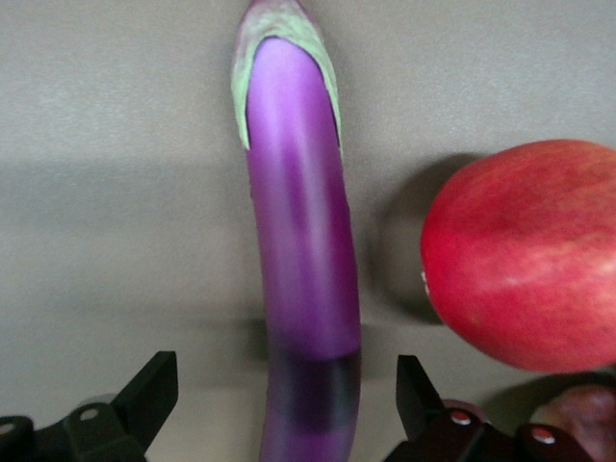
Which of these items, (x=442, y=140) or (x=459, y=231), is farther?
(x=442, y=140)

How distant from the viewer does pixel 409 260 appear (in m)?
0.17

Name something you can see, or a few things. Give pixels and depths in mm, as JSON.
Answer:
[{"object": "eggplant", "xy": [299, 242], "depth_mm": 129}, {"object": "apple", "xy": [525, 254], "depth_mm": 101}]

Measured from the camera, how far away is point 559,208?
0.326 feet

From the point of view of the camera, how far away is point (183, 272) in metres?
0.17

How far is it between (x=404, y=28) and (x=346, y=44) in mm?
24

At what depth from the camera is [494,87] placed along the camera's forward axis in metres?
0.15

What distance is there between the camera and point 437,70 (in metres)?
0.15

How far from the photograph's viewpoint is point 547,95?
152 mm

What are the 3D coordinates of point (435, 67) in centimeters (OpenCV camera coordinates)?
(5.0, -6.8, 15.0)

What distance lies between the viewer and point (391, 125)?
15.4 cm

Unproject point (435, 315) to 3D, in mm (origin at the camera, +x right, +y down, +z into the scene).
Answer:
(58, 37, 173)

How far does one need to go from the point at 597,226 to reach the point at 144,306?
174 mm

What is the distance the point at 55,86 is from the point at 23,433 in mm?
129

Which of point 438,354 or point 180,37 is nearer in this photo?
point 180,37

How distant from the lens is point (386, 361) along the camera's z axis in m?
0.18

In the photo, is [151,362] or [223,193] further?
[223,193]

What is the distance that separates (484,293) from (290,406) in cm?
8.3
